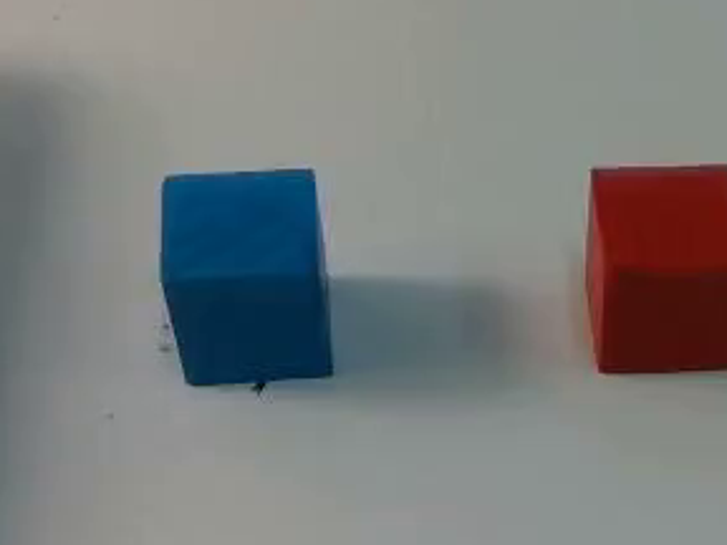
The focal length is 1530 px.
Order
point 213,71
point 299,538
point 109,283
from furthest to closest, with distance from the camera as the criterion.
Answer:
point 213,71
point 109,283
point 299,538

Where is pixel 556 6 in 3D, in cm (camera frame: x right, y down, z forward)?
(7.9, -10.8, 63.6)

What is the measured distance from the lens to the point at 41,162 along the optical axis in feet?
1.900

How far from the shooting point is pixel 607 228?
46.7 centimetres

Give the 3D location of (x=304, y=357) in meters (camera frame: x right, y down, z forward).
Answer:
(-0.019, 0.027, 0.489)

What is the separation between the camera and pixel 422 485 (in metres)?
0.462

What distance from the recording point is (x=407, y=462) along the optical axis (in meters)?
0.468

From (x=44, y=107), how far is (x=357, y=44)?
121 mm

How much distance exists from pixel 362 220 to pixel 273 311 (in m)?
0.085

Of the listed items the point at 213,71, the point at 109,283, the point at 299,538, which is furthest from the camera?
the point at 213,71

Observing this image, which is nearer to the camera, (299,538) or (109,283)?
(299,538)

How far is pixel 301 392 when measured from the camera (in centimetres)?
49.2

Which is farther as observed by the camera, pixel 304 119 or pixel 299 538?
pixel 304 119

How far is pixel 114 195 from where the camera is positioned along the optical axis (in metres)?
0.565

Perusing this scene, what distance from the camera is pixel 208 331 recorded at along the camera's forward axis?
0.479 metres

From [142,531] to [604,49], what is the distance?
10.95 inches

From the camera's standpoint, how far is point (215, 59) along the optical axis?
24.43 inches

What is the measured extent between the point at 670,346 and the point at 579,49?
17.4 cm

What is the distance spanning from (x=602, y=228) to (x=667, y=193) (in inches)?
1.04

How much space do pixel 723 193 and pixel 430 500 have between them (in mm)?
133

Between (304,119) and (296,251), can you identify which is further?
(304,119)

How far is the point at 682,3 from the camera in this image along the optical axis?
0.634m

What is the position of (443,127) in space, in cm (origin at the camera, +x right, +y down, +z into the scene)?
(3.0, -5.4, 58.4)
